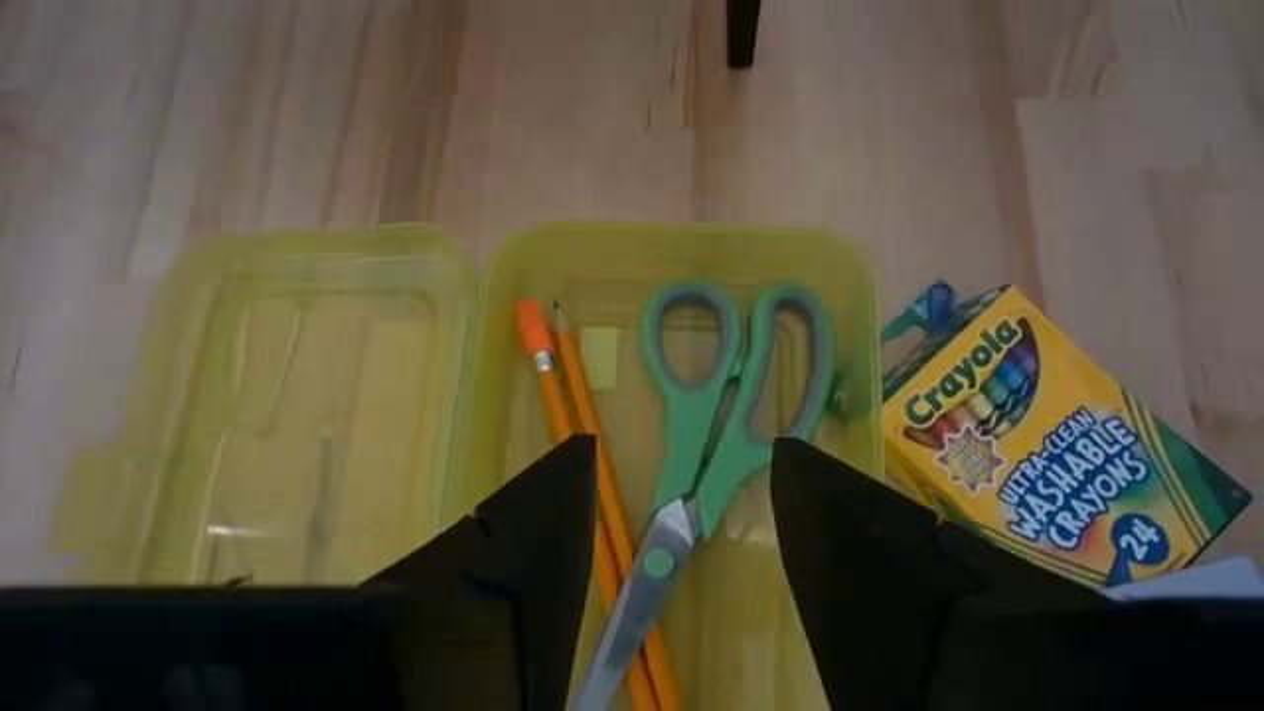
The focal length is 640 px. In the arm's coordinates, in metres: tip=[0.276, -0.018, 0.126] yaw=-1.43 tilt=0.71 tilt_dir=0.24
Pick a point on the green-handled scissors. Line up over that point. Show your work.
Green-handled scissors: at (704, 473)
Spot straight below the gripper: (696, 538)
Offset right in the image ≈ 0.003 m
Offset up in the image ≈ 0.024 m
Image right, in the arm's axes = (cos(yaw), sin(yaw)) = (cos(-1.43), sin(-1.43)) = (0.140, -0.990)
Image up, in the arm's axes = (-sin(yaw), cos(yaw)) = (0.990, 0.140)
Move = offset right × image right + offset up × image up = 0.003 × (0.140, -0.990) + 0.024 × (0.990, 0.140) = (0.024, 0.000) m
New position = tip + move = (0.276, -0.018) + (0.024, 0.000) = (0.300, -0.018) m
Distance to move = √(0.024² + 0.000²) = 0.024 m
Lined up before the move (within 0.02 m)? 0.024 ≥ 0.02, so no
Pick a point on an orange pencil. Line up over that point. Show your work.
Orange pencil: at (534, 328)
Spot straight below the gripper: (696, 538)
Offset right in the image ≈ -0.060 m
Offset up in the image ≈ 0.079 m
Image right, in the arm's axes = (cos(yaw), sin(yaw)) = (cos(-1.43), sin(-1.43)) = (0.140, -0.990)
Image up, in the arm's axes = (-sin(yaw), cos(yaw)) = (0.990, 0.140)
Move = offset right × image right + offset up × image up = -0.060 × (0.140, -0.990) + 0.079 × (0.990, 0.140) = (0.070, 0.070) m
New position = tip + move = (0.276, -0.018) + (0.070, 0.070) = (0.346, 0.052) m
Distance to move = √(0.070² + 0.070²) = 0.099 m
Lined up before the move (within 0.02 m)? 0.099 ≥ 0.02, so no
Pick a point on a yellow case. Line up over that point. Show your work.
Yellow case: at (336, 415)
Spot straight below the gripper: (696, 538)
Offset right in the image ≈ -0.142 m
Offset up in the image ≈ 0.048 m
Image right, in the arm's axes = (cos(yaw), sin(yaw)) = (cos(-1.43), sin(-1.43)) = (0.140, -0.990)
Image up, in the arm's axes = (-sin(yaw), cos(yaw)) = (0.990, 0.140)
Move = offset right × image right + offset up × image up = -0.142 × (0.140, -0.990) + 0.048 × (0.990, 0.140) = (0.028, 0.147) m
New position = tip + move = (0.276, -0.018) + (0.028, 0.147) = (0.304, 0.129) m
Distance to move = √(0.028² + 0.147²) = 0.150 m
Lined up before the move (within 0.02 m)? 0.150 ≥ 0.02, so no
